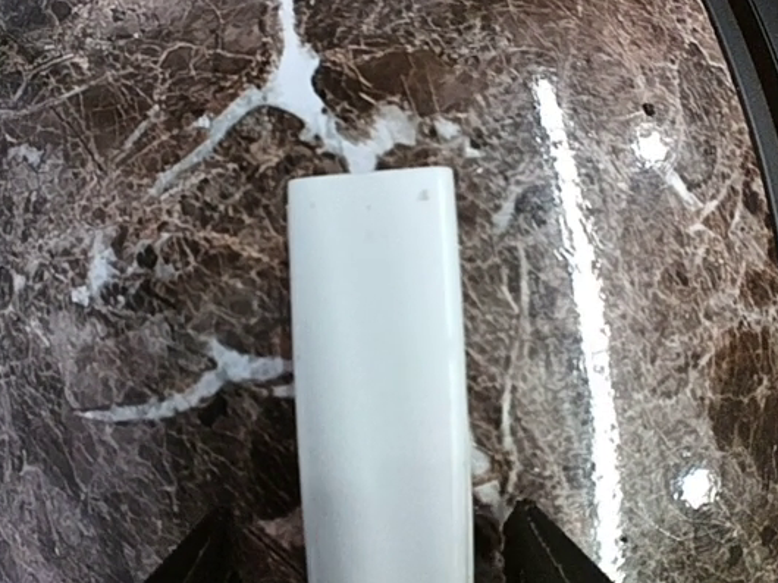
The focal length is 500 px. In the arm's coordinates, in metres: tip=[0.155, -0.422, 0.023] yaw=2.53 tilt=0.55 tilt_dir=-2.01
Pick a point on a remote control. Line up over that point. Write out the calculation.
Remote control: pixel (380, 379)
Where the gripper would land: (374, 530)
Offset right in the picture ≈ 0.004 m
Offset up in the picture ≈ 0.034 m
Picture right, in the arm's axes = (cos(yaw), sin(yaw)) = (cos(2.53), sin(2.53)) = (-0.819, 0.574)
Picture up, in the arm's axes = (-sin(yaw), cos(yaw)) = (-0.574, -0.819)
Move = offset right * picture right + offset up * picture up = 0.004 * (-0.819, 0.574) + 0.034 * (-0.574, -0.819) = (-0.023, -0.026) m
Target = tip + move = (0.155, -0.422) + (-0.023, -0.026) = (0.132, -0.448) m
Length of the move = sqrt((-0.023)^2 + (-0.026)^2) = 0.035 m
Lined up before the move (within 0.02 m)? 0.035 >= 0.02, so no
